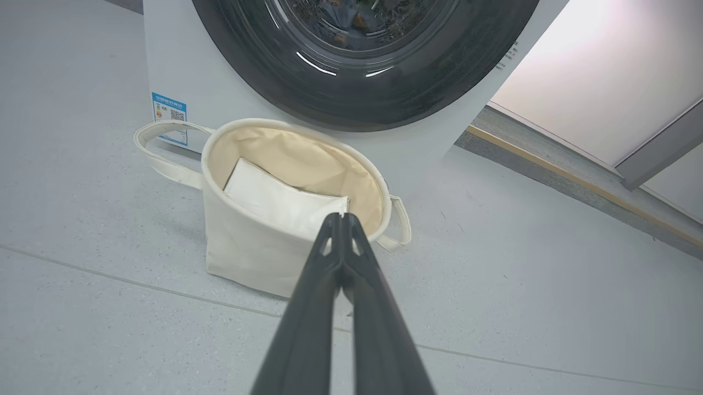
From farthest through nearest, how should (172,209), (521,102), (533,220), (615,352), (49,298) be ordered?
(521,102)
(533,220)
(615,352)
(172,209)
(49,298)

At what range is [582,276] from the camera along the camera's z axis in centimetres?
93.7

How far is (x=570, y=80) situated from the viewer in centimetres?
139.1

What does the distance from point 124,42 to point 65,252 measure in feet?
2.657

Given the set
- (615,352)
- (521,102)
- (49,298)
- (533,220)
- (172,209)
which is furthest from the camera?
(521,102)

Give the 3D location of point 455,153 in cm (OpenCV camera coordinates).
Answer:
(46.0, -16.7, 117.2)

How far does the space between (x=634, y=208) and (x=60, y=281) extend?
8.086ft

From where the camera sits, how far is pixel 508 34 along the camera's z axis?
1.225 feet

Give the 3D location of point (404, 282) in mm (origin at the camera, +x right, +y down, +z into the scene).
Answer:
(130, 214, 635)

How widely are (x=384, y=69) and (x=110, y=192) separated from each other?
57.2 centimetres

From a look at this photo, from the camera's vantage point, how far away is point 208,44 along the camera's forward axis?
0.448 m

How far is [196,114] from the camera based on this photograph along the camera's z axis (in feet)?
1.811

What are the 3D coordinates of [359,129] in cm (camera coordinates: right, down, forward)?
(1.9, -11.5, 50.2)

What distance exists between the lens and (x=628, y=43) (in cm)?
123.1

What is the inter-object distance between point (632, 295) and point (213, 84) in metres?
1.557

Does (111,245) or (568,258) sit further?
(568,258)

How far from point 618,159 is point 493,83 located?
2060 mm

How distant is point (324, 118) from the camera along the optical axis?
1.595 feet

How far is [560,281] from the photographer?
0.871 meters

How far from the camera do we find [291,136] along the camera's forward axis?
0.526m

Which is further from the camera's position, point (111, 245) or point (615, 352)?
point (615, 352)

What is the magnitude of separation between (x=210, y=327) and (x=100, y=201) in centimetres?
32.7
